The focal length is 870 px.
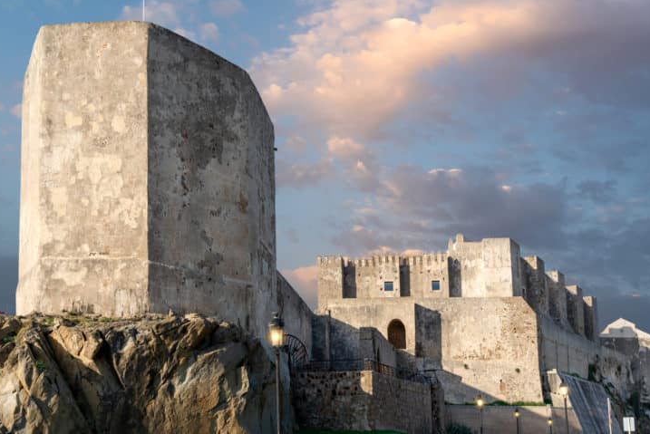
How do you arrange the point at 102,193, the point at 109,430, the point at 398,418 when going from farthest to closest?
the point at 398,418, the point at 102,193, the point at 109,430

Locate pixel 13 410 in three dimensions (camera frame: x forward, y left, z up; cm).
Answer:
(2149, 773, -481)

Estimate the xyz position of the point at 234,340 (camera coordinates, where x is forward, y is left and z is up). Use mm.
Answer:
(26239, 2746, -3736)

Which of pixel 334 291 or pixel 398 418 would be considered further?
pixel 334 291

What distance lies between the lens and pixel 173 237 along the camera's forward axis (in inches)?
1097

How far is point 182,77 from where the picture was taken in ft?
95.4

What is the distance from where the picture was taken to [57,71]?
1114 inches

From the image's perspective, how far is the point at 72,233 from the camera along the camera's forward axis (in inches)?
1073

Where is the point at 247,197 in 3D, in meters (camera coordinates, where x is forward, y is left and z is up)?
(30.50, 2.70, 0.70)

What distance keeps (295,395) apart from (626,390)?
5598cm

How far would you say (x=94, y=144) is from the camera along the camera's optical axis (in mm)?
27743

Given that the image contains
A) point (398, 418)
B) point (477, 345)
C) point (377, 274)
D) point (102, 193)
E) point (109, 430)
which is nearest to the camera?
point (109, 430)

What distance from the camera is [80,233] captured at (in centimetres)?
2725

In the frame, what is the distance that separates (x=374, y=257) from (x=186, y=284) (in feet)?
132

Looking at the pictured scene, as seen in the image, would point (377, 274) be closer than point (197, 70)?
No

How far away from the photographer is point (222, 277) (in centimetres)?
2904

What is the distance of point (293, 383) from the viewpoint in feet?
102

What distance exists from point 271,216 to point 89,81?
9656mm

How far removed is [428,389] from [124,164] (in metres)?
18.8

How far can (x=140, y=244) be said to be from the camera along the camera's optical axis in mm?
27184

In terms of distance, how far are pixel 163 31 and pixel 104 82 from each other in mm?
2640

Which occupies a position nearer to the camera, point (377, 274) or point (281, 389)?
point (281, 389)

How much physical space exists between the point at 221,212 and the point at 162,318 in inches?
198
